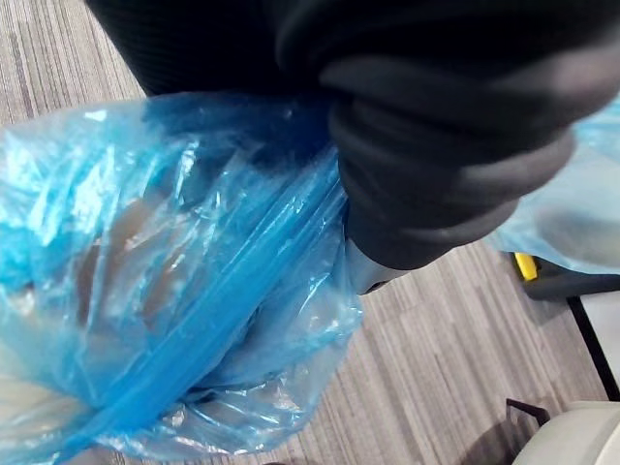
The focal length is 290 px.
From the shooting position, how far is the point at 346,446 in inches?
26.98

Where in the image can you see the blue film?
(166, 292)

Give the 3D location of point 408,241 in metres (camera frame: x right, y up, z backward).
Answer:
(0.023, 0.000, -0.074)

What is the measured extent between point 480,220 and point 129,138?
0.321ft

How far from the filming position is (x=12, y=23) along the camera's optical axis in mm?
585

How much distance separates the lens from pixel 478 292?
1.107m

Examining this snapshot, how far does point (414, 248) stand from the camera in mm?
75

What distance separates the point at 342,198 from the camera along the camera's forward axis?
0.081 metres

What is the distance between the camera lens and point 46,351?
3.69 inches

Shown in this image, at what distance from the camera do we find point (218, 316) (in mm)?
90

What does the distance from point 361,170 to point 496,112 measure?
27mm

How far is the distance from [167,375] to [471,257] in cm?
124.1

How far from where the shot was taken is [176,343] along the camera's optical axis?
91 mm

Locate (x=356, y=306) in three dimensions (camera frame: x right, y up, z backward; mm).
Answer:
(13, -22, -101)

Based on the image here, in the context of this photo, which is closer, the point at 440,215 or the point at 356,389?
the point at 440,215

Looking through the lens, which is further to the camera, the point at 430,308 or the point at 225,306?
the point at 430,308

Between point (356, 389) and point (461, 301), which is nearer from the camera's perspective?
point (356, 389)

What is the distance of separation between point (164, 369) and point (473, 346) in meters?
1.123
